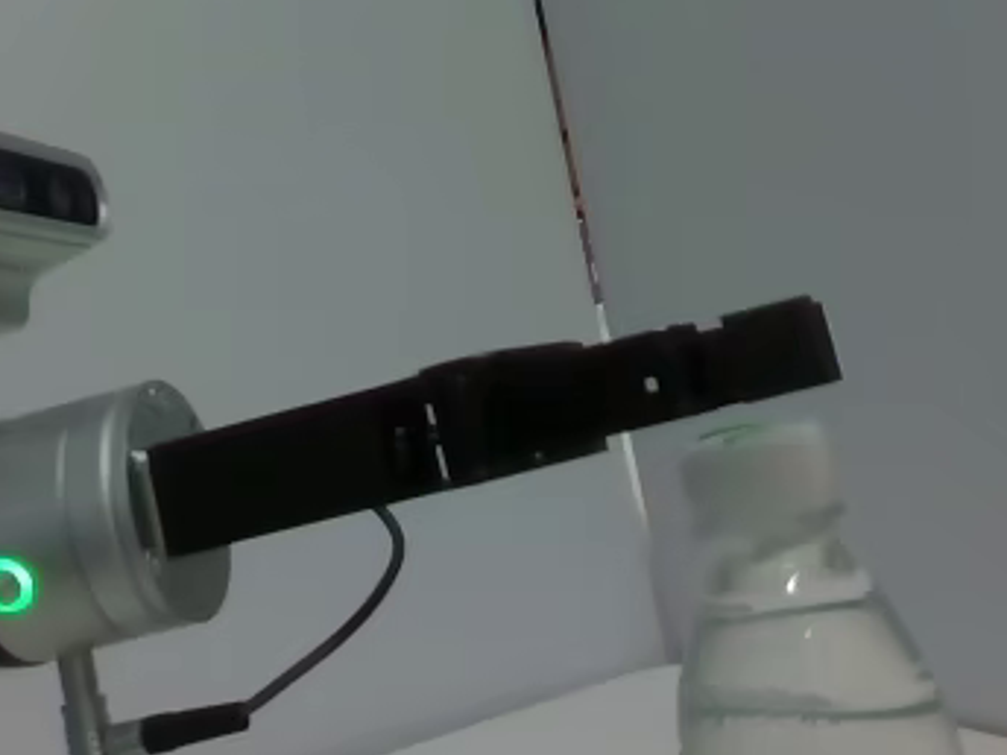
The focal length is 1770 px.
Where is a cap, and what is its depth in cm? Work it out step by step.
Location: (753, 475)
Edges: (686, 494), (828, 458)
Size in pixels = sqrt((828 - 686)^2 + (494 - 458)^2) = 146 px
True size: about 3.2 cm
Distance = focal length * true size / size in pixels = 1770 * 3.2 / 146 = 38.8 cm
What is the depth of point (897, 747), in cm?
36.5
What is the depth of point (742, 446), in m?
0.38
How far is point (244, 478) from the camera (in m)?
0.37
